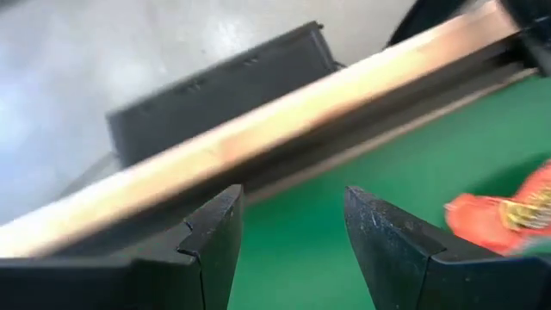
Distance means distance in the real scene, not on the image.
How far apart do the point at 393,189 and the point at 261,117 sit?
0.09m

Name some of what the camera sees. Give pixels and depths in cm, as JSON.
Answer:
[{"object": "loose candy", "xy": [498, 214], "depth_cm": 13.4}]

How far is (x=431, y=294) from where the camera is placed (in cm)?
5.8

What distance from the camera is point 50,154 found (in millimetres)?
1072

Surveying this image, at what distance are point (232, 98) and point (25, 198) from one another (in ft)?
3.49

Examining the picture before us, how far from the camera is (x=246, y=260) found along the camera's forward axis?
0.526 ft

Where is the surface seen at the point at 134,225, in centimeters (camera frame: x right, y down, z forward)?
(-7.8, 4.0, 15.8)

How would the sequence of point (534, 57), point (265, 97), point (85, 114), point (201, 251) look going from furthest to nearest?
point (85, 114), point (265, 97), point (534, 57), point (201, 251)

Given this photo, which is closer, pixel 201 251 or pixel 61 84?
pixel 201 251

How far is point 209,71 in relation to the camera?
0.54m

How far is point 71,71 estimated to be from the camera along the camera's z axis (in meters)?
1.10

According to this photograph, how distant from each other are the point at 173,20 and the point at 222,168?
112.7cm

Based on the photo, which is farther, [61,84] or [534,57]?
[61,84]

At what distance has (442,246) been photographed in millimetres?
62

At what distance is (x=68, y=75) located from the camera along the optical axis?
109.4 centimetres

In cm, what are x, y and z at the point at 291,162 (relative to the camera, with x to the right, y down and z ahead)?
(1.0, 0.4, 14.9)

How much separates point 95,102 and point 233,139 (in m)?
1.15

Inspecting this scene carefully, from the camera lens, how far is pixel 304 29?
0.53 metres
